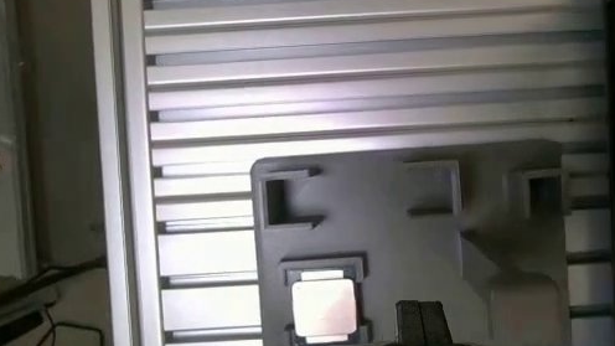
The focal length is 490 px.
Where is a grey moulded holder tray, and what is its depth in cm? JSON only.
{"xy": [455, 226], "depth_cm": 33.7}
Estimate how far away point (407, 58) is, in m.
0.341
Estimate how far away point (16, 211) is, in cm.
105.0
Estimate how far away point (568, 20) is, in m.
0.341
